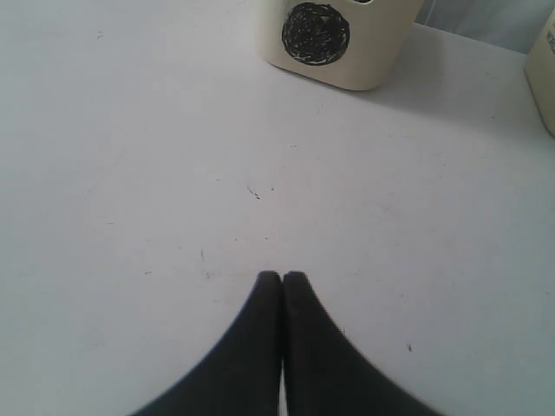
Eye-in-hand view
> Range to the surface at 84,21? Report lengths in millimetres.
It's roughly 417 mm from the lens.
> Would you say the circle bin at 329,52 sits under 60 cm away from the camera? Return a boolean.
True
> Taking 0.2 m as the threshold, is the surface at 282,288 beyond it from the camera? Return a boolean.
False
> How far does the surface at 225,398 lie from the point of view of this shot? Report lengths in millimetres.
Looks like 62 mm.
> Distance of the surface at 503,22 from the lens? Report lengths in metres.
Maybe 0.532 m.
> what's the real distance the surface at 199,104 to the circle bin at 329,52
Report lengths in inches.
I get 4.8 in.
